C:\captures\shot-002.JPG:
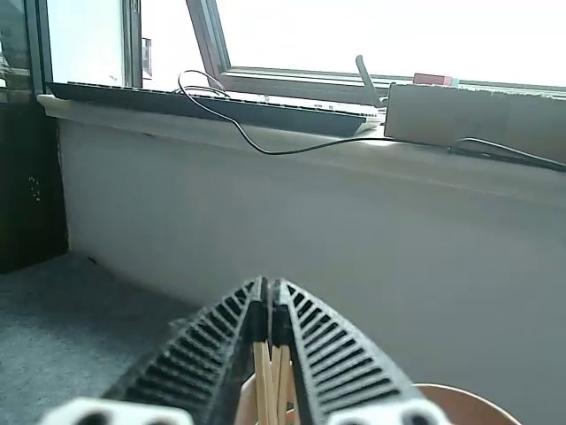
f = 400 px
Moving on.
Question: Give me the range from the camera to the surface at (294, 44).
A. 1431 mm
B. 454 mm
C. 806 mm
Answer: C

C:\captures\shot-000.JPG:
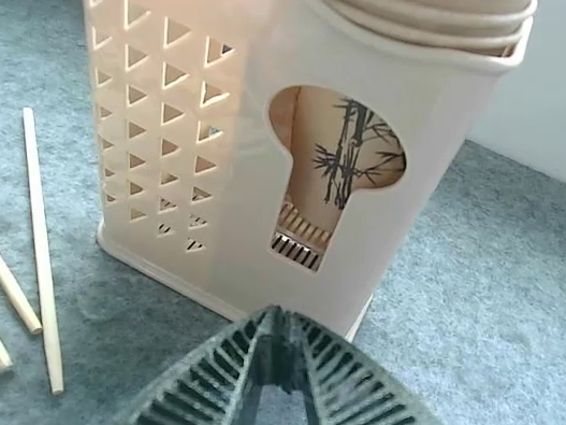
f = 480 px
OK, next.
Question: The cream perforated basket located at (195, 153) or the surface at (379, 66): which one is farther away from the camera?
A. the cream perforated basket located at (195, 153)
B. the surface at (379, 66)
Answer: A

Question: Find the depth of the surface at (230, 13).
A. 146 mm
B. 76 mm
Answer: A

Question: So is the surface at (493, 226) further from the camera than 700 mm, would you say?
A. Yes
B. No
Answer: B

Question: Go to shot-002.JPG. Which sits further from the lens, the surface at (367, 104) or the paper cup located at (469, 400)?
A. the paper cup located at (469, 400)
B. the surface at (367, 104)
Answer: B

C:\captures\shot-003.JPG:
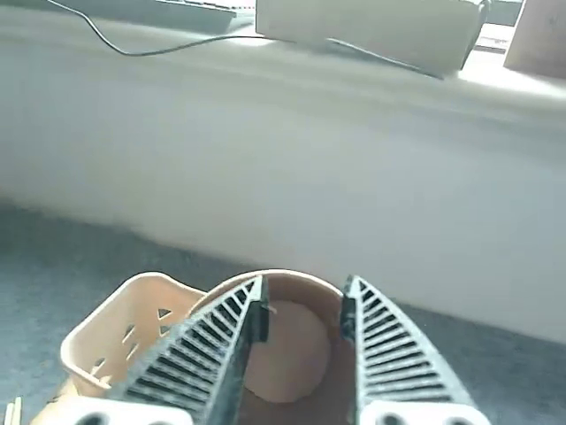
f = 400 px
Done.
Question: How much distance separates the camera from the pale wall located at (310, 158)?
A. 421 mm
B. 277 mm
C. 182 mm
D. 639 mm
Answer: A

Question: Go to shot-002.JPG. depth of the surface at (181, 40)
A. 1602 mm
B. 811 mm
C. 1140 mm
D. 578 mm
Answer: B

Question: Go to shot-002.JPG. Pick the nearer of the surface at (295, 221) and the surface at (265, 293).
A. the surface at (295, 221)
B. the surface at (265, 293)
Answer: B

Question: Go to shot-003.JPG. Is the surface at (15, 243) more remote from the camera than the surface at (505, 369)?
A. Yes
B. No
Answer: A

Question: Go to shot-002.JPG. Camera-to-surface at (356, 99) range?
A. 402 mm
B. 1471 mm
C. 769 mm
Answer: C

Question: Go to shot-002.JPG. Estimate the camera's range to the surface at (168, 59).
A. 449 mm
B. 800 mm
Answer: B

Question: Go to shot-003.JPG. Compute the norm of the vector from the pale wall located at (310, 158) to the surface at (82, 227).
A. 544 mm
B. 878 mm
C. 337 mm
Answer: C

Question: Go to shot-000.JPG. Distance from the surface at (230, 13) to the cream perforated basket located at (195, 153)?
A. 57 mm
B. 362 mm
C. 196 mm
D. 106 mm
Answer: A

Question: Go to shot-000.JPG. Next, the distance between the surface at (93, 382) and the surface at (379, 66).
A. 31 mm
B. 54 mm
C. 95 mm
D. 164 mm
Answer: D

